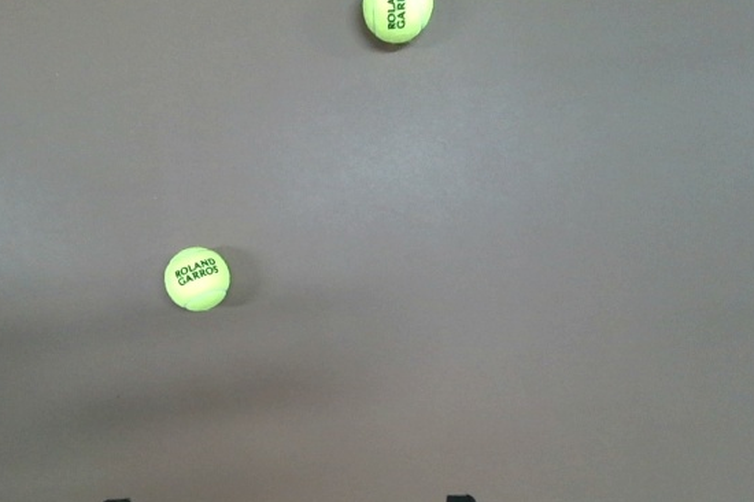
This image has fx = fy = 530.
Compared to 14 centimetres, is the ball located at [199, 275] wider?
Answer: No
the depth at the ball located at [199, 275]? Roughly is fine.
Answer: 54 centimetres
